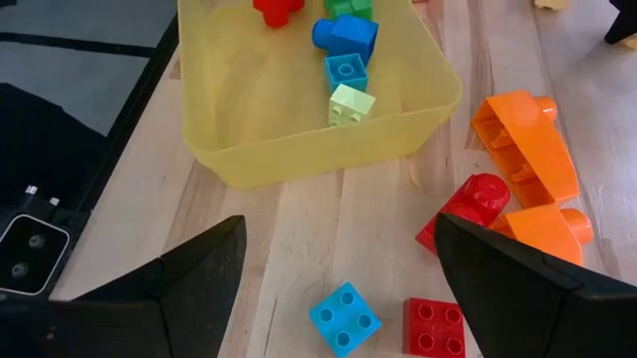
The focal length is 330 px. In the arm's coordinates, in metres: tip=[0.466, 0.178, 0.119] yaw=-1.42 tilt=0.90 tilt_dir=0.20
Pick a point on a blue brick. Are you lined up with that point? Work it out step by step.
Blue brick: at (342, 317)
Spot straight below the gripper: (344, 292)
Gap right in the image ≈ -0.002 m
Gap up in the image ≈ -0.013 m
Image right, in the arm's axes = (cos(yaw), sin(yaw)) = (cos(-1.42), sin(-1.42)) = (0.150, -0.989)
Image up, in the arm's axes = (-sin(yaw), cos(yaw)) = (0.989, 0.150)
Move = gap right · image right + gap up · image up = -0.002 · (0.150, -0.989) + (-0.013) · (0.989, 0.150) = (-0.013, 0.000) m
Target = tip + move = (0.466, 0.178) + (-0.013, 0.000) = (0.453, 0.178) m
Distance to move = √((-0.013)² + 0.000²) = 0.013 m
Lined up (within 0.02 m)? 0.013 < 0.02, so yes
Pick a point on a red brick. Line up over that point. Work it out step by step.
Red brick: at (432, 326)
Spot straight below the gripper: (344, 292)
Gap right in the image ≈ 0.050 m
Gap up in the image ≈ -0.018 m
Image right, in the arm's axes = (cos(yaw), sin(yaw)) = (cos(-1.42), sin(-1.42)) = (0.150, -0.989)
Image up, in the arm's axes = (-sin(yaw), cos(yaw)) = (0.989, 0.150)
Move = gap right · image right + gap up · image up = 0.050 · (0.150, -0.989) + (-0.018) · (0.989, 0.150) = (-0.010, -0.052) m
Target = tip + move = (0.466, 0.178) + (-0.010, -0.052) = (0.456, 0.126) m
Distance to move = √((-0.010)² + (-0.052)²) = 0.053 m
Lined up to begin with (within 0.02 m)? 0.053 ≥ 0.02, so no
